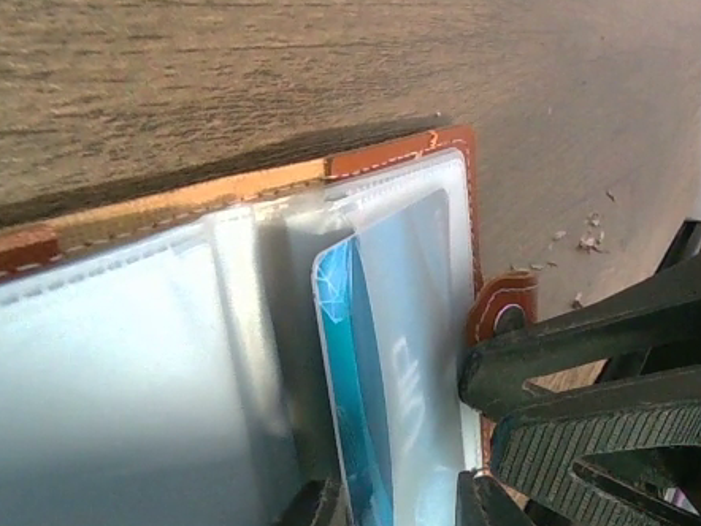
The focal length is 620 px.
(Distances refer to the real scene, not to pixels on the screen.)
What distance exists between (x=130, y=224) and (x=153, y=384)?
19mm

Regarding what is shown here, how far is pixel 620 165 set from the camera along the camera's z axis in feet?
0.95

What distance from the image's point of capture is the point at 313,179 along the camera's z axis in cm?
9.5

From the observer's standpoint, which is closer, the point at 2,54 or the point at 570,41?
the point at 2,54

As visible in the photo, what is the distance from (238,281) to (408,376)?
0.140ft

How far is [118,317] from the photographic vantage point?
0.231ft

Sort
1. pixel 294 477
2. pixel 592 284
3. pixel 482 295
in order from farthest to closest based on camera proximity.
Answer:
pixel 592 284 > pixel 482 295 > pixel 294 477

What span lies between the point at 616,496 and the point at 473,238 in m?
0.06

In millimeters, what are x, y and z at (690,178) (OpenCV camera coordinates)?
(285, -71, 501)

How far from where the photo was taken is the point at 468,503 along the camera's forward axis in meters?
0.08

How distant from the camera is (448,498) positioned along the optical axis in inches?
5.29

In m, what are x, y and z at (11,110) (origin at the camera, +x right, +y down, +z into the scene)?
(-0.034, -0.015, 0.066)

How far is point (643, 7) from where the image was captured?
31.7 centimetres

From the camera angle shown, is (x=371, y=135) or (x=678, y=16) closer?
(x=371, y=135)

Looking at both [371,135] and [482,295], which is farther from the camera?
[482,295]

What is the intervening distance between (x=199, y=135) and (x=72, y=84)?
0.059ft

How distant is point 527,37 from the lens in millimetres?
182

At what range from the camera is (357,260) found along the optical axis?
0.10 meters

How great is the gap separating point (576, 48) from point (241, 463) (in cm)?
19.8

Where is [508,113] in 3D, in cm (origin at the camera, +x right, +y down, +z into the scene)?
(4.4, -4.2, 17.3)

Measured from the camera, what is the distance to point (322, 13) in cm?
10.5

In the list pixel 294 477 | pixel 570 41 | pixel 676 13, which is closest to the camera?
pixel 294 477
